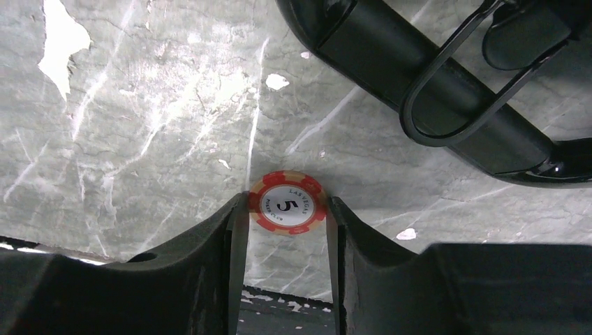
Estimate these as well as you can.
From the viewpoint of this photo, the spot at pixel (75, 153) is 14.0 cm away.
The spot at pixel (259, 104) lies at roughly 12.4 cm from the camera.
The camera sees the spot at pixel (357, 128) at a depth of 12.9 cm.
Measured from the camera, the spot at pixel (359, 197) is 15.0 cm away.
